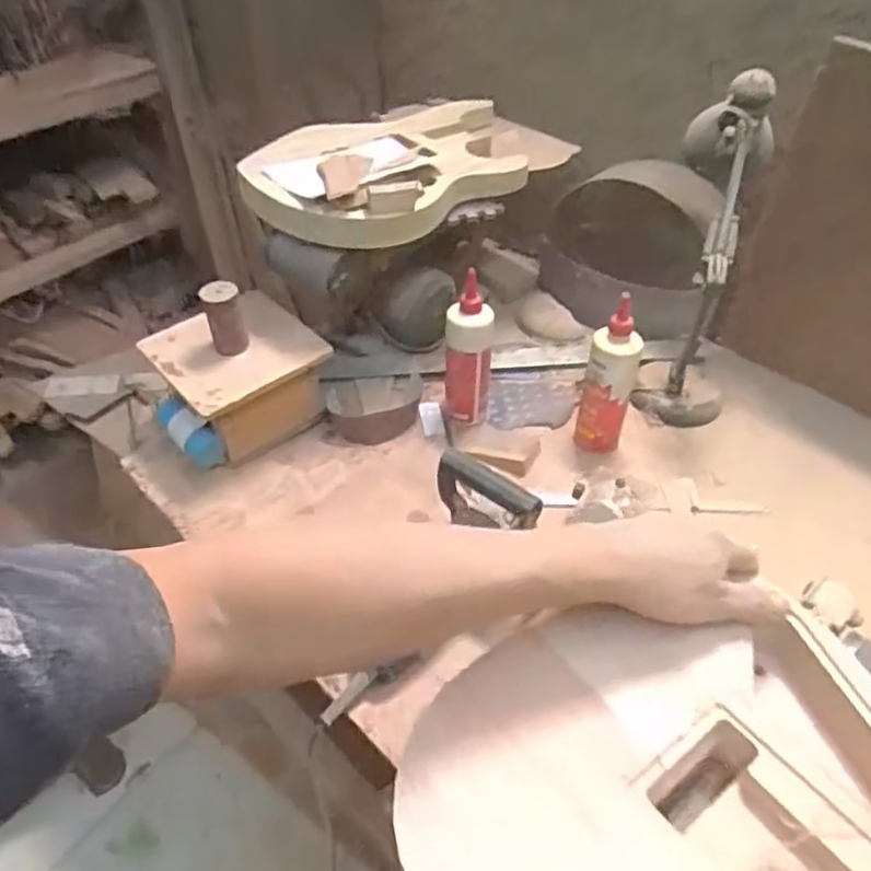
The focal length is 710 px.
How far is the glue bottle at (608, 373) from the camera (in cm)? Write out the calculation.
Opposite edges: (627, 292), (592, 452)
Actual span ~ 22.7 cm
Apparent span = sqrt((627 - 592)**2 + (452 - 292)**2) = 164 px
Distance = focal length * actual span / apparent span = 710 * 22.7 / 164 = 98.3 cm
